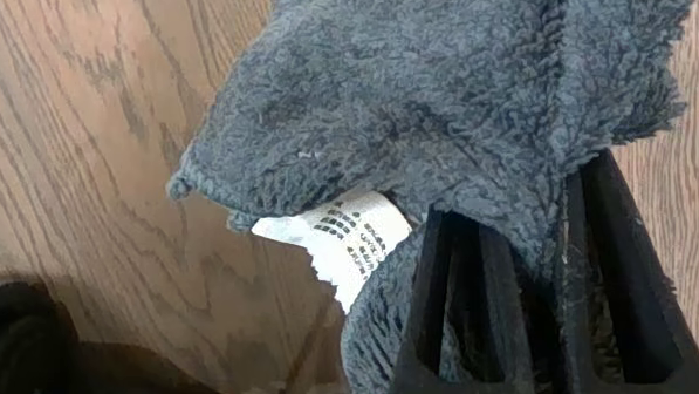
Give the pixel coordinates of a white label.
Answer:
(337, 236)

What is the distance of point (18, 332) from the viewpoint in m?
0.53

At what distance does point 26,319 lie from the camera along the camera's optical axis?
1.762ft

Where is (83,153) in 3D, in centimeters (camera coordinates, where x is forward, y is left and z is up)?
(49.1, 16.0, 2.7)

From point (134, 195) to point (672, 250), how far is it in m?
0.34

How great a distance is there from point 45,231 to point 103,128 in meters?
0.09

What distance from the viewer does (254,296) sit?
0.52m

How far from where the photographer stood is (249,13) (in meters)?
0.43

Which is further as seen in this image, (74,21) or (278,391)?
(278,391)

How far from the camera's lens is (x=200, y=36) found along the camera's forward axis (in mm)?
445

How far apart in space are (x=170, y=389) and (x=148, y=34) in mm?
255

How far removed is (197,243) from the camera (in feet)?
1.66

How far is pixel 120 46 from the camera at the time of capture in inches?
17.96

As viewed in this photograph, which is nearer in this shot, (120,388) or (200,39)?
(200,39)

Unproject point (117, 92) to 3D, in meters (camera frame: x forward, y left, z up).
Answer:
(0.469, 0.134, 0.062)

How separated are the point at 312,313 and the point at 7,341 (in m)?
0.19

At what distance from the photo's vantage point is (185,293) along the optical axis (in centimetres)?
52.5
